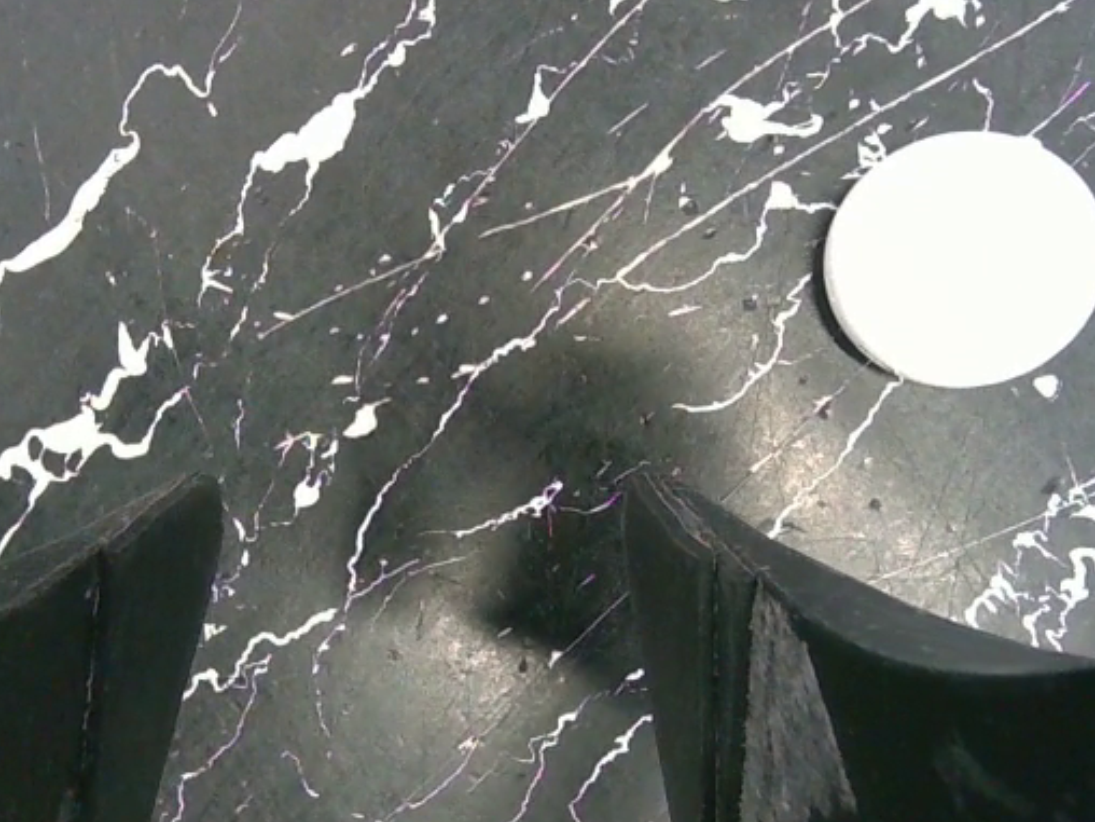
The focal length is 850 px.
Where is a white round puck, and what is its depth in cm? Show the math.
Position in the image: (966, 249)
Opposite edges: (965, 132), (965, 387)
Size in the image = 387 - 132 = 255 px
Real size ≈ 4.9 cm
Depth = focal length × real size / size in the image = 850 × 4.9 / 255 = 16.3 cm
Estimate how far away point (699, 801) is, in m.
0.106
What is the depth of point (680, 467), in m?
0.187
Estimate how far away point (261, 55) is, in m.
0.204
